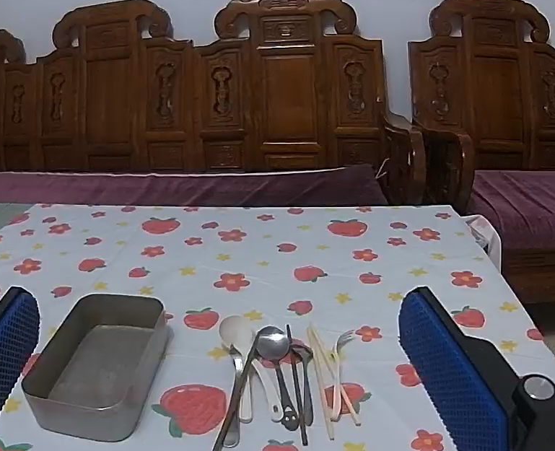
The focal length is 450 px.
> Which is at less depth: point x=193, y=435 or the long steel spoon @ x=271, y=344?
Point x=193, y=435.
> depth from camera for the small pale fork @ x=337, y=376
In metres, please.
Around 0.504 meters.
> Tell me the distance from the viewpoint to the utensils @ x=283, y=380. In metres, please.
Around 0.505 meters.
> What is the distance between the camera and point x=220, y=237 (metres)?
Around 0.859 meters.
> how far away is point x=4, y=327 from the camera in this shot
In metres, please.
Around 0.090 meters.
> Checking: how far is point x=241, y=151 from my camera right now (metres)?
Around 1.593 meters.
